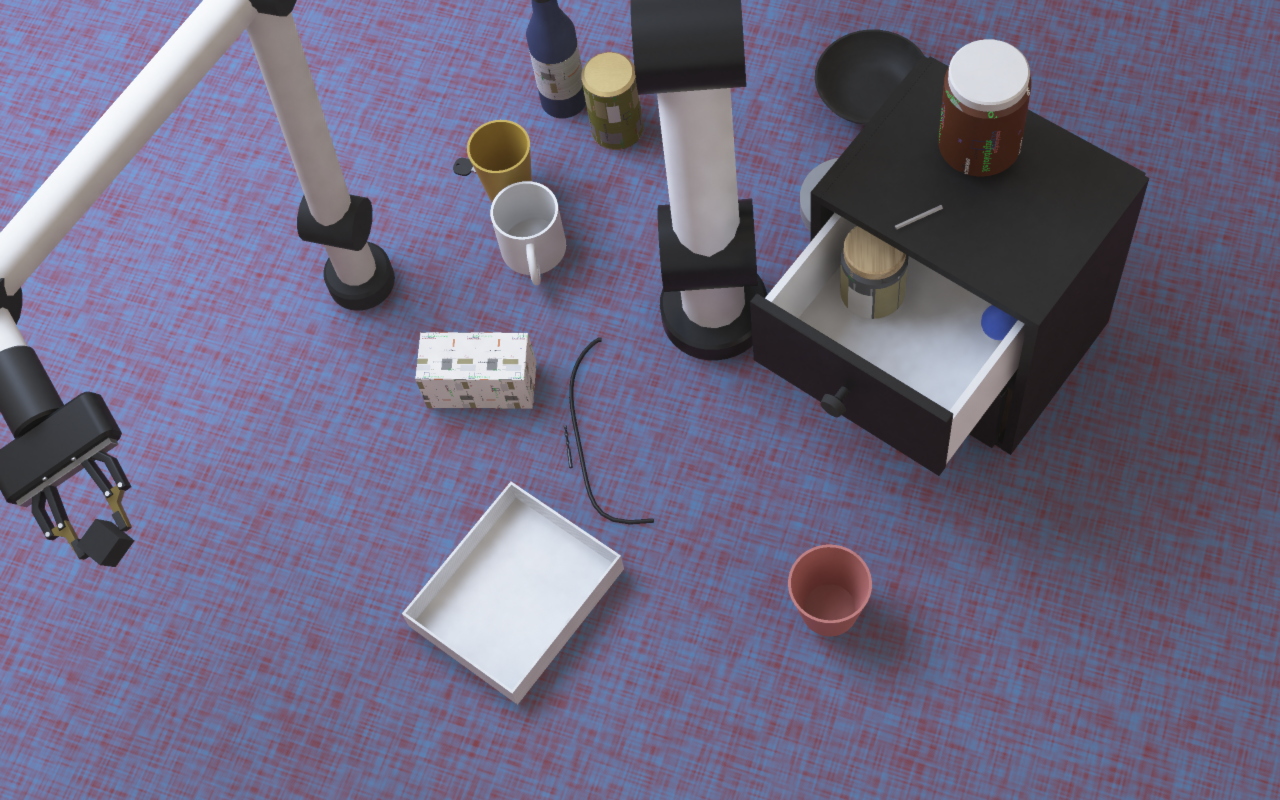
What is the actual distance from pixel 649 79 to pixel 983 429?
59.0 centimetres

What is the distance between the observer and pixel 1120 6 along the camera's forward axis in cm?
242.8

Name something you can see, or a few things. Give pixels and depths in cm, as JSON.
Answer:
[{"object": "tray", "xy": [514, 592], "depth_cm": 214.0}]

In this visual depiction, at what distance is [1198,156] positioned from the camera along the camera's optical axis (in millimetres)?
2320

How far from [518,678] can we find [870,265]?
59.1 cm

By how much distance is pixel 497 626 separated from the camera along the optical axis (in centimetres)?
212.3

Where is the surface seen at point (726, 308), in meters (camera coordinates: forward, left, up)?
(2.197, -0.099, 0.105)

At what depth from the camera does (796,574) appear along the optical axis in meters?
2.054

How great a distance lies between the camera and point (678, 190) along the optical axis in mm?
2006

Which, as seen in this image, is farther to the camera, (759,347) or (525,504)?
(525,504)

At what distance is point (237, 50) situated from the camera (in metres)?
2.513

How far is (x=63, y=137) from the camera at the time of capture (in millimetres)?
2474

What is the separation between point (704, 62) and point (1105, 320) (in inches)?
25.98

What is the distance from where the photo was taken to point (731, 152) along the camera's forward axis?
1975mm

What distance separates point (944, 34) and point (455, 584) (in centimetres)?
94.1

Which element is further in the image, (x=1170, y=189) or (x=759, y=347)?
(x=1170, y=189)

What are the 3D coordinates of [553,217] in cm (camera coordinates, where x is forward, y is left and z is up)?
(233.0, 10.6, 22.3)

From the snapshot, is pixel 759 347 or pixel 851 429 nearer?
pixel 759 347
